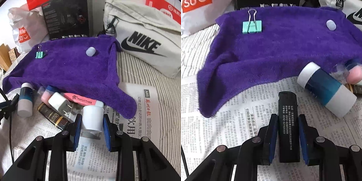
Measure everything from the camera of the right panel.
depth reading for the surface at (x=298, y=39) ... 21.2 cm
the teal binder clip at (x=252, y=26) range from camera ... 22.1 cm
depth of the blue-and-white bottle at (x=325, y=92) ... 12.0 cm
